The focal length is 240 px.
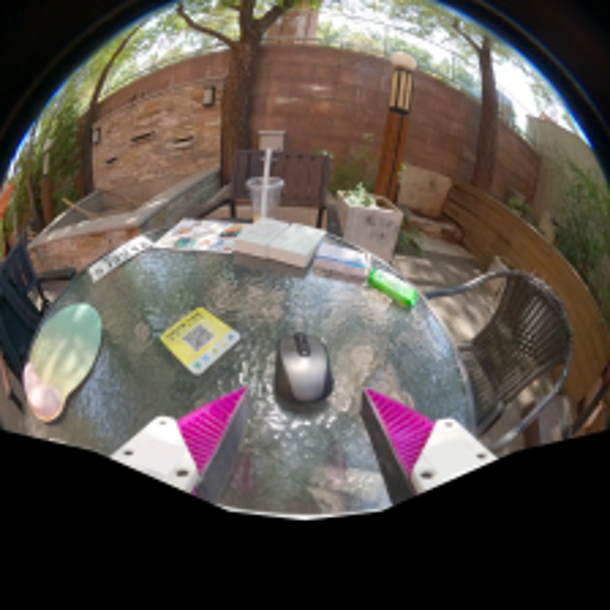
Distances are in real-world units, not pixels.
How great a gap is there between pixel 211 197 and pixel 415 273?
2.392 meters

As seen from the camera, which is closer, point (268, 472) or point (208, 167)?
point (268, 472)

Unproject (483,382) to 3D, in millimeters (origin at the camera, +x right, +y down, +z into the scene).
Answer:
(676, 298, 674)

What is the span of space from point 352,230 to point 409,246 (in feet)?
3.508

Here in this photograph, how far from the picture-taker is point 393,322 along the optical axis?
34.4 centimetres

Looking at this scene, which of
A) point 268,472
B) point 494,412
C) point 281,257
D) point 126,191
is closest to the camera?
point 268,472

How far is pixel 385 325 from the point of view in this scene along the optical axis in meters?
0.339

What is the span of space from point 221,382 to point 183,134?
341.1 centimetres

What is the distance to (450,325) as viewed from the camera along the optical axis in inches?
57.40

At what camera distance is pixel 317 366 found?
23.7 centimetres

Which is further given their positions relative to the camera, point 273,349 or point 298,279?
point 298,279

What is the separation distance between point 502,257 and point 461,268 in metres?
0.561

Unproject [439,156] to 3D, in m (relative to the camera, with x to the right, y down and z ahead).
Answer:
(1.978, -2.171, 2.560)

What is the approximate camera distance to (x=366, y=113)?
7.577ft

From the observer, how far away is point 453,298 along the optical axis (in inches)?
67.37

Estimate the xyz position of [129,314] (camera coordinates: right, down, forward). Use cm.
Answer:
(-27.9, 1.6, 30.0)

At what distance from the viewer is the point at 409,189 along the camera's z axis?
2.804 meters

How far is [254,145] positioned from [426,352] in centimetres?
331.8

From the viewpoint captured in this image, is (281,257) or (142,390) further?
(281,257)

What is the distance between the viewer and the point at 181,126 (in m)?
2.121

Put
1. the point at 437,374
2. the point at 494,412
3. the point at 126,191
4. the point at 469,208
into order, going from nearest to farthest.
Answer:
the point at 437,374 → the point at 494,412 → the point at 469,208 → the point at 126,191

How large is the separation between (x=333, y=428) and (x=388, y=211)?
162.6 cm

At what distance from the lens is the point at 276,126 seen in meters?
2.466
